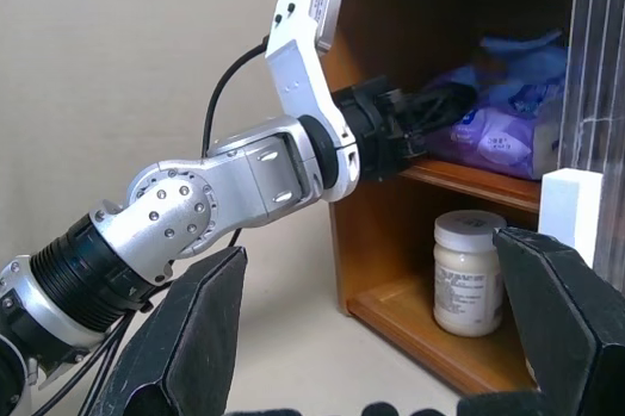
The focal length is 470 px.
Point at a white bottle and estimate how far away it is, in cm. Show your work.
Location: (469, 280)
Edge pixels: (466, 335), (470, 210)
Size in pixels = sqrt((470 - 466)**2 + (335 - 210)**2) = 125 px
True size ~ 10.7 cm
Depth = focal length * true size / size in pixels = 470 * 10.7 / 125 = 40.2 cm
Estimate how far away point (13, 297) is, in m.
0.241
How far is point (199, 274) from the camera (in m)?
0.092
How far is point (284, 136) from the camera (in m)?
0.276
